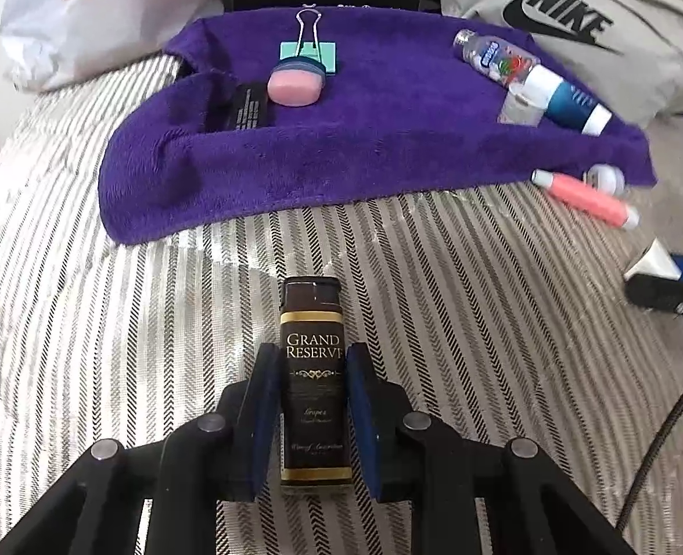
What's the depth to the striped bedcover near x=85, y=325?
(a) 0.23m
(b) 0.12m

b

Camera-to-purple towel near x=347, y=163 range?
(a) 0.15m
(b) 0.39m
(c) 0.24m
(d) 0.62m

a

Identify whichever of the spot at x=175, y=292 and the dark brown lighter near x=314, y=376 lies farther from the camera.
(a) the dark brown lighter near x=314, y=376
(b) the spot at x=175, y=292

b

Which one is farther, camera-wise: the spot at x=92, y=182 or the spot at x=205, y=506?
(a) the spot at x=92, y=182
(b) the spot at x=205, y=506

a

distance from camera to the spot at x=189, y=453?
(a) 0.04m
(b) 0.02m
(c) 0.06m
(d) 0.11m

c

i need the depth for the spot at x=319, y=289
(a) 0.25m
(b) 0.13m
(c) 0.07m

b

